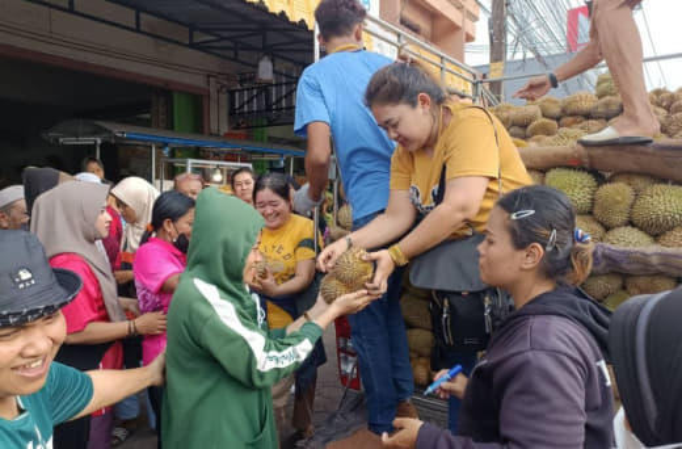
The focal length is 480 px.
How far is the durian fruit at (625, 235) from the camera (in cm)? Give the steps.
Edges: (603, 239), (654, 241)
True span ≈ 28.7 cm
Apparent span = √((654 - 603)² + (241 - 239)²) = 51 px
Distance from the camera = focal length × true span / apparent span = 480 × 28.7 / 51 = 270.1 cm
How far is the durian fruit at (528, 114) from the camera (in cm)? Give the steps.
Edges: (510, 118), (542, 112)
True span ≈ 29.8 cm
Apparent span = √((542 - 510)² + (118 - 112)²) = 33 px
Distance from the camera = focal length × true span / apparent span = 480 × 29.8 / 33 = 433.5 cm
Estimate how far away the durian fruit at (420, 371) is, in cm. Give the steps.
Edges: (419, 357), (424, 385)
True span ≈ 18.2 cm
Apparent span = √((424 - 419)² + (385 - 357)²) = 28 px
Distance from the camera = focal length × true span / apparent span = 480 × 18.2 / 28 = 312.0 cm
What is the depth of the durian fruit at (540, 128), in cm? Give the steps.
Edges: (526, 129), (558, 127)
True span ≈ 27.9 cm
Apparent span = √((558 - 526)² + (129 - 127)²) = 32 px
Distance from the camera = focal length × true span / apparent span = 480 × 27.9 / 32 = 418.5 cm
